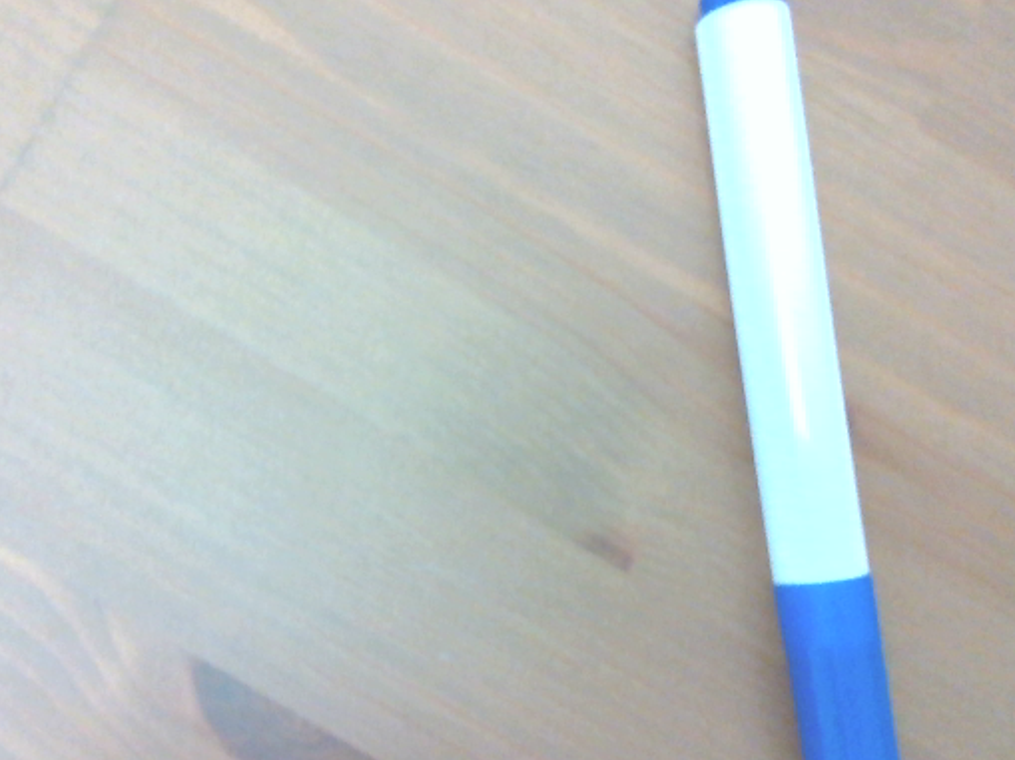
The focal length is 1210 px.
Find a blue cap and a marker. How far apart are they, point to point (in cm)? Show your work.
Blue cap: pixel (830, 627), depth ≈ 18.8 cm
Marker: pixel (764, 180), depth ≈ 19.2 cm
Difference across the image ≈ 7.0 cm
Depth difference = 19.2 - 18.8 = 0.4 cm
Straight-line distance = √(difference across the image² + depth difference²) = √(7.0² + 0.4²) = 7.0 cm
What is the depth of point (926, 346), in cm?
20.7
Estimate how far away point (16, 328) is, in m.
0.19
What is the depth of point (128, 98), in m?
0.20
